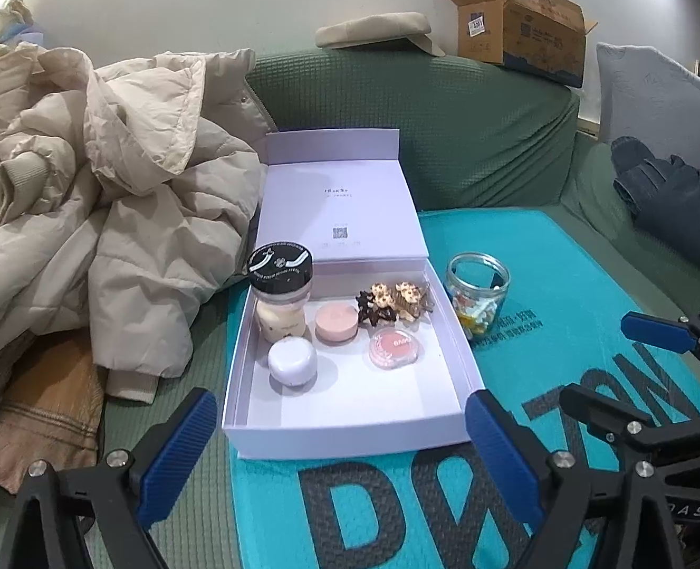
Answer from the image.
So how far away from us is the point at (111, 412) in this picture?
approx. 11 in
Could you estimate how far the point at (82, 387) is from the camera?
approx. 10 in
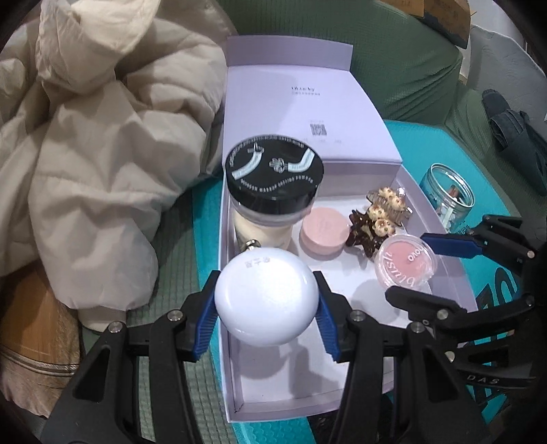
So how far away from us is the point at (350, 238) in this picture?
approx. 8 in
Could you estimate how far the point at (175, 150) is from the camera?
approx. 7 in
